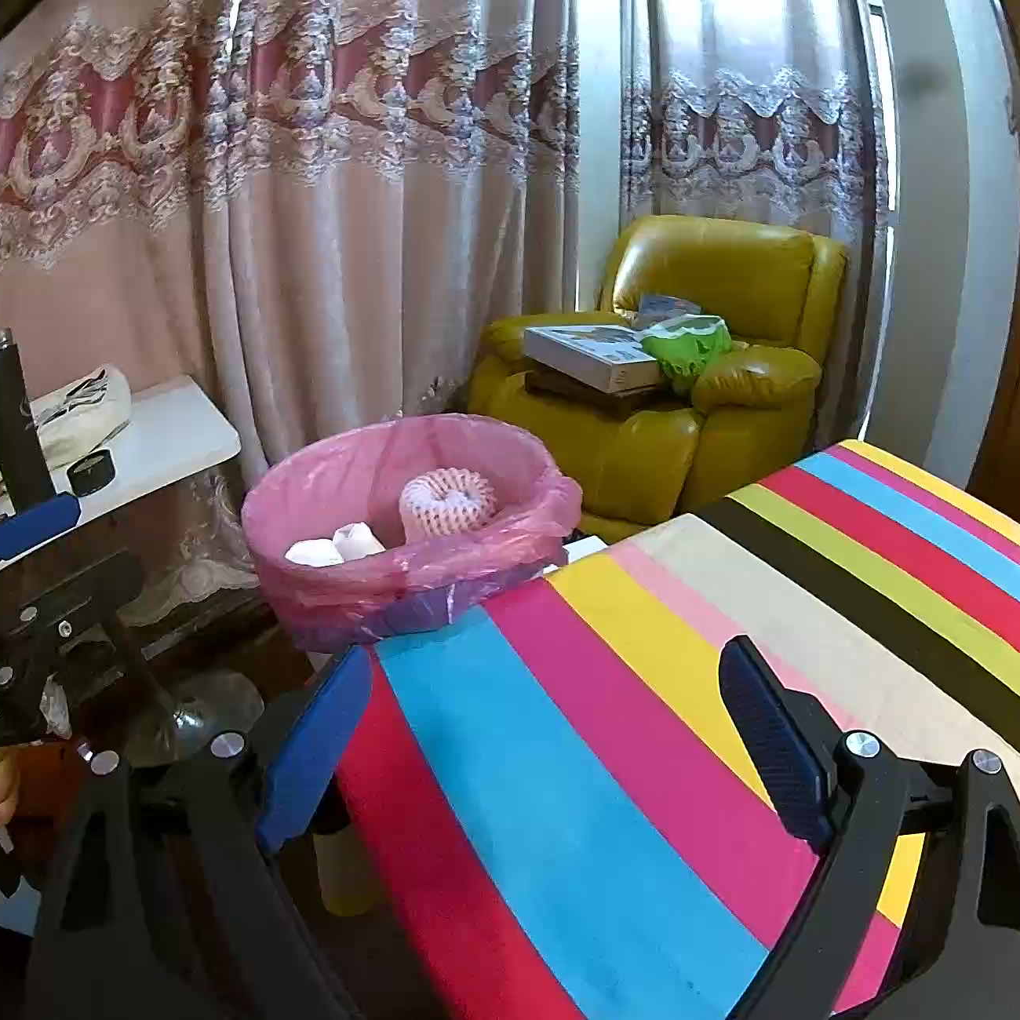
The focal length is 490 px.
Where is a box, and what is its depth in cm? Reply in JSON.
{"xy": [593, 356], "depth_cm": 106.2}
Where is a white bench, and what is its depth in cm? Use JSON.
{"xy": [173, 438], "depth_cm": 50.2}
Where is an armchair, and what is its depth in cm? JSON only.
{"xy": [698, 391], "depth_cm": 102.3}
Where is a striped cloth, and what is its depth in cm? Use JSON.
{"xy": [668, 680], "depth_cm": 22.5}
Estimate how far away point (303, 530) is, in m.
0.392
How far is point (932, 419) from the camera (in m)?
1.139
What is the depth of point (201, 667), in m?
1.003
